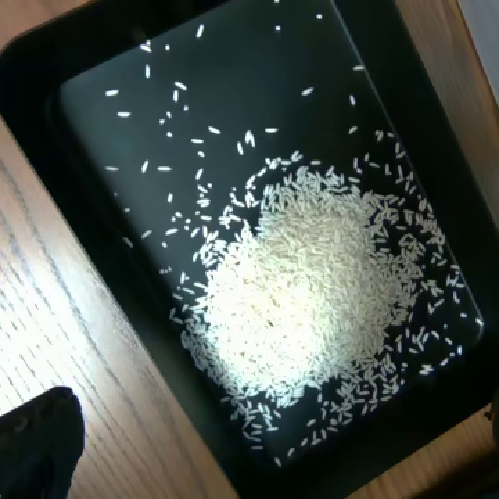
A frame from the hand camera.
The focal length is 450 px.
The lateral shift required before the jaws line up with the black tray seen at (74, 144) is 4.2 in to the left.
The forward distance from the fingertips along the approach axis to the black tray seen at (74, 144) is 6.3 in.
